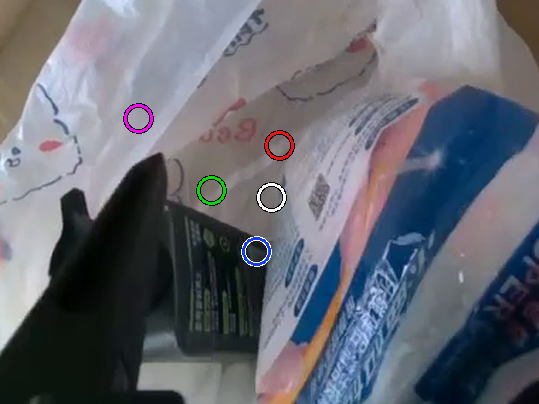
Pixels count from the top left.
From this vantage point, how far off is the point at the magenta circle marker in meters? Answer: 0.204 metres
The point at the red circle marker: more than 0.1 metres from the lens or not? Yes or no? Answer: yes
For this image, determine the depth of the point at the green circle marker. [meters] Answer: 0.283 metres
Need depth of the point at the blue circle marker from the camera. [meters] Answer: 0.232 metres
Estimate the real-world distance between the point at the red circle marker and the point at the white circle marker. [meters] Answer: 0.034 metres
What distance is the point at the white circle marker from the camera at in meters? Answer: 0.264 metres
